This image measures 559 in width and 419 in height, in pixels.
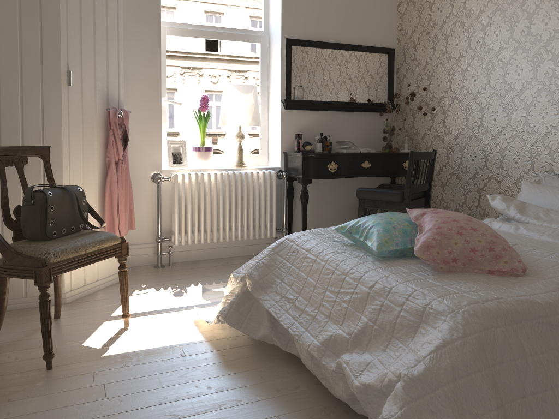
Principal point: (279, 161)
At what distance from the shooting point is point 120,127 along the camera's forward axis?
3.07 m

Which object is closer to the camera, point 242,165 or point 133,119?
point 133,119

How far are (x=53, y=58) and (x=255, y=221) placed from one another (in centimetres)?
181

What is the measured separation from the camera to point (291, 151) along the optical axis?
395cm

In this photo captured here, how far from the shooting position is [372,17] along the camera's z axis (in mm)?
4193

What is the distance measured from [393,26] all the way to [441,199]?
63.0 inches

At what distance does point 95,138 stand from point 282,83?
1.57 metres

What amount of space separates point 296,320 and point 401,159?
2.33 m

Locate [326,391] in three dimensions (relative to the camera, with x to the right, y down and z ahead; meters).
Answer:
(0.17, 0.86, 1.79)

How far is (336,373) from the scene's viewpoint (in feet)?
4.91

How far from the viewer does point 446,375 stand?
110 centimetres

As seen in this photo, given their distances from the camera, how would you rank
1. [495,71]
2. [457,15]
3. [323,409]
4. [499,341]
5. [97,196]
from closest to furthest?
[499,341] < [323,409] < [97,196] < [495,71] < [457,15]

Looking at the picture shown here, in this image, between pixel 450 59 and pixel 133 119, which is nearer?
pixel 133 119

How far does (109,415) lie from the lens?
5.34ft

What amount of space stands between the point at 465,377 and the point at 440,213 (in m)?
0.73

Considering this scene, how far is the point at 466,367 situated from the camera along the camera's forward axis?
1.12 metres

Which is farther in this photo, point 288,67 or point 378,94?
point 378,94

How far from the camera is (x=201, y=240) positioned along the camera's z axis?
352 centimetres

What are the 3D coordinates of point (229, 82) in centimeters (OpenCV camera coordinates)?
(-42, -65, 397)

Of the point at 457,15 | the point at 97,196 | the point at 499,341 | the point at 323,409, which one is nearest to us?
the point at 499,341

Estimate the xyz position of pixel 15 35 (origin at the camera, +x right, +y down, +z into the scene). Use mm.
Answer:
(-1401, -669, 2558)

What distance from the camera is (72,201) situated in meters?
2.24

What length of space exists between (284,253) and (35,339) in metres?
1.22
